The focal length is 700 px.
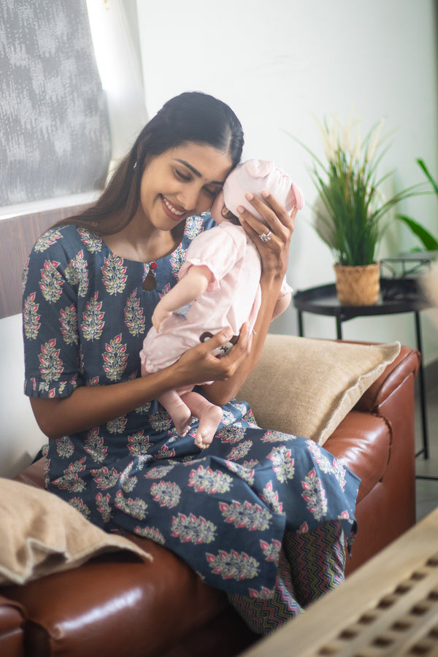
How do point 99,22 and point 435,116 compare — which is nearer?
point 99,22

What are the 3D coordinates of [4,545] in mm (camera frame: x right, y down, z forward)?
(-350, 354, 1140)

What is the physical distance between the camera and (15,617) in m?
1.10

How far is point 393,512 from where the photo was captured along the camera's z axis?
6.66 feet

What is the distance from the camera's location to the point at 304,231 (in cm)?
295

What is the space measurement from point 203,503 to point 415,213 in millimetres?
2815

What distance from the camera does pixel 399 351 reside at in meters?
2.10

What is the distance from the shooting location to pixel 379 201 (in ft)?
9.60

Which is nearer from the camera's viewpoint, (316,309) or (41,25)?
(41,25)

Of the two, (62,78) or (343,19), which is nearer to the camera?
(62,78)

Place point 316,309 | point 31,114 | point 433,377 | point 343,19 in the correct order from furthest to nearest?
1. point 433,377
2. point 343,19
3. point 316,309
4. point 31,114

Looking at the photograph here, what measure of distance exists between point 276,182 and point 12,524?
85 cm

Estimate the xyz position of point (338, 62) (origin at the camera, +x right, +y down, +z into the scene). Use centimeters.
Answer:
(52, -116, 304)

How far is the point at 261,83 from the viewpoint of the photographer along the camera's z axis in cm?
263

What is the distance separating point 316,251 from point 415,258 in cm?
47

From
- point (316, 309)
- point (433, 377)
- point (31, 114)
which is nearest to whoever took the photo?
point (31, 114)

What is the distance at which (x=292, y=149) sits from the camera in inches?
110

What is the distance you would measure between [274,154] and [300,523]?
1713 millimetres

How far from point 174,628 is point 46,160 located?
126 cm

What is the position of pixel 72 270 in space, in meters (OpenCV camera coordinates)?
(-0.31, -0.12, 1.48)

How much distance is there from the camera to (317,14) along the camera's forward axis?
2.88m

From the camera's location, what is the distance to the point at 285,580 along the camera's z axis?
1.39 metres

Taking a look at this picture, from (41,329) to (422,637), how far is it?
986 mm
